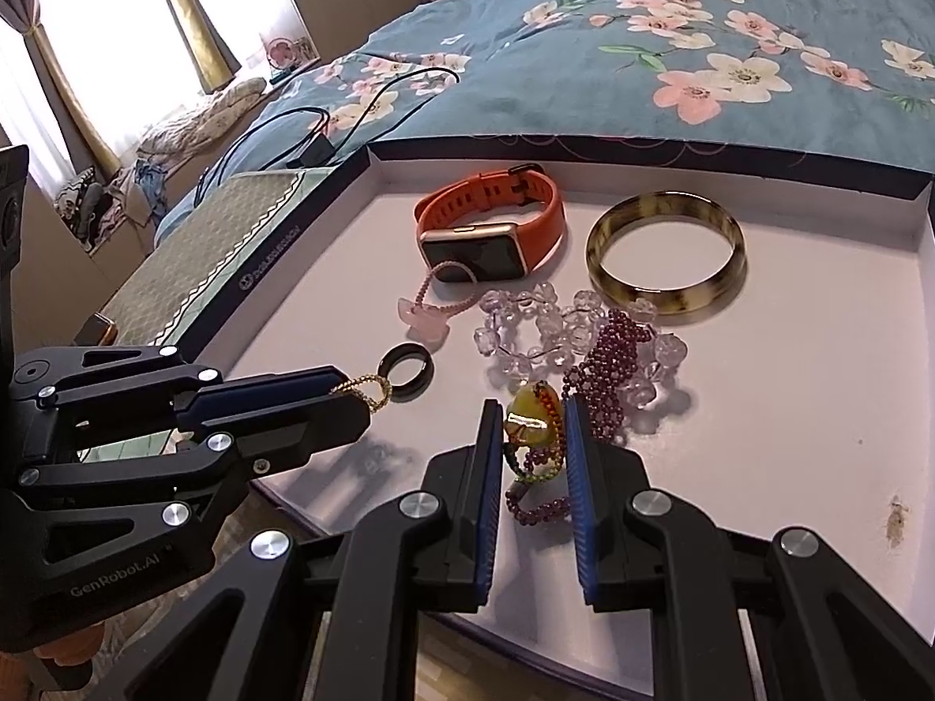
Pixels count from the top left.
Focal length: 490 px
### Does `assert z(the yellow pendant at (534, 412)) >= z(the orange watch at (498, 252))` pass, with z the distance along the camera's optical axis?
no

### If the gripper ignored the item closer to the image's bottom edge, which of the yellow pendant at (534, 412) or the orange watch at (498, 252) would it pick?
the orange watch

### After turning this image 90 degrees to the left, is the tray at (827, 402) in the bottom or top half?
top

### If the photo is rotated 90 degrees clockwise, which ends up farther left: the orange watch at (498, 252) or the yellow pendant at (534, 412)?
the yellow pendant

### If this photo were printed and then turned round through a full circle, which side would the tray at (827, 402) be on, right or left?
right

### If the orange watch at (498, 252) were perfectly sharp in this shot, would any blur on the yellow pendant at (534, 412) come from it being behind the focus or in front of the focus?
in front of the focus

